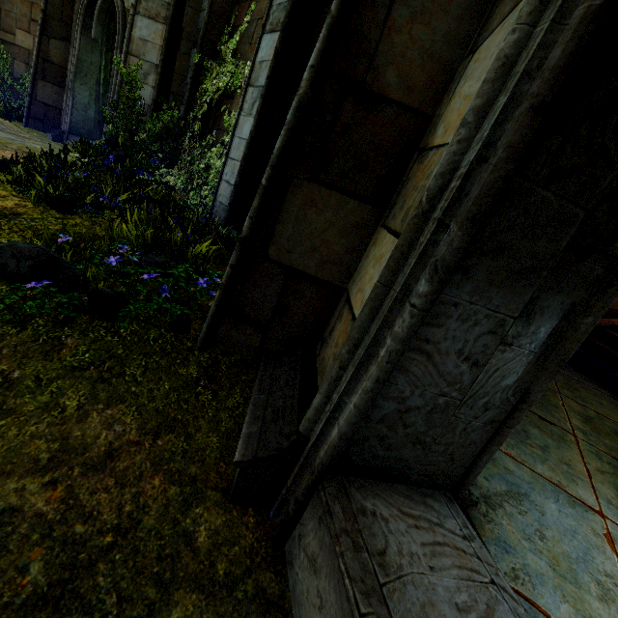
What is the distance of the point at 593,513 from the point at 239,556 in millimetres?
2369

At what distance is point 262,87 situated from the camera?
4867 millimetres

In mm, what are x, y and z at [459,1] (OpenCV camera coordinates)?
(726, -1486, 1493)

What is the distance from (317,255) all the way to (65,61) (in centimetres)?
1166

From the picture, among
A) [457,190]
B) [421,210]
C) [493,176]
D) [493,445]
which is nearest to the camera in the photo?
[493,176]

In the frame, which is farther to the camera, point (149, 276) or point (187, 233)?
point (187, 233)

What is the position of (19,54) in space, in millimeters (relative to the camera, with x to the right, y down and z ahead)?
(-9520, -8376, 10172)

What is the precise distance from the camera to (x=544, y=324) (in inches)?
44.3

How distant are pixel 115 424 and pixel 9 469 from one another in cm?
41

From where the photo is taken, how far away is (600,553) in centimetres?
180

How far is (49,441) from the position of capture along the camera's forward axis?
1.44 meters

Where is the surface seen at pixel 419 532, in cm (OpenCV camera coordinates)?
(44, 89, 124)

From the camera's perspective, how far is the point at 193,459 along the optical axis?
5.48ft

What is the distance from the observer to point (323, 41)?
151 cm

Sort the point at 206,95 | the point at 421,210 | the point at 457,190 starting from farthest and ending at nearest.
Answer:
the point at 206,95
the point at 421,210
the point at 457,190

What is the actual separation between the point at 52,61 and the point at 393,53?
38.2ft

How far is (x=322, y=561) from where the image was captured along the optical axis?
3.87ft

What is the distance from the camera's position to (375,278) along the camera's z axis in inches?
62.1

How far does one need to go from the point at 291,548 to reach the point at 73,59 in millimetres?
11939

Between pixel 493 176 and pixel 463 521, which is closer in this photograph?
pixel 493 176

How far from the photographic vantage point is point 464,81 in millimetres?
1420

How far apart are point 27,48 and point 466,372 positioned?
1588cm

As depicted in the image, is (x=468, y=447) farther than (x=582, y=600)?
No
